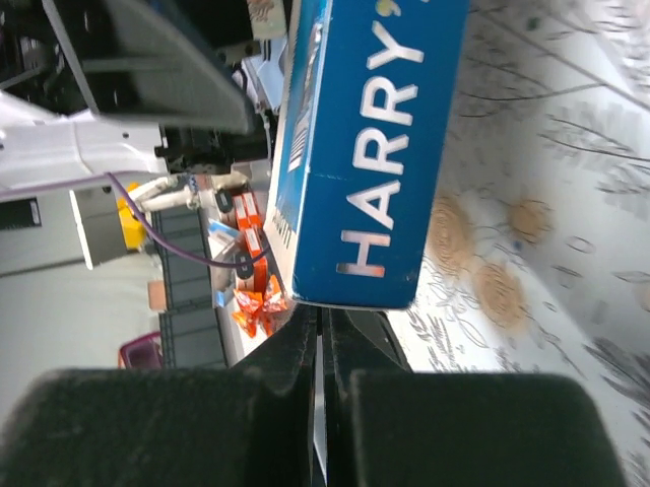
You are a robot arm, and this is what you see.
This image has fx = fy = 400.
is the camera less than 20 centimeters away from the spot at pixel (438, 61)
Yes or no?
yes
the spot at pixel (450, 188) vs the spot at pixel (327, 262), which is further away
spot at pixel (450, 188)
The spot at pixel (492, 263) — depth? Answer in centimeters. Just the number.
16.8
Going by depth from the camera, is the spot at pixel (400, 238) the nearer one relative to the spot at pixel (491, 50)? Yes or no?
yes
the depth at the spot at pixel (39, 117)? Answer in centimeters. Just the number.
30.9
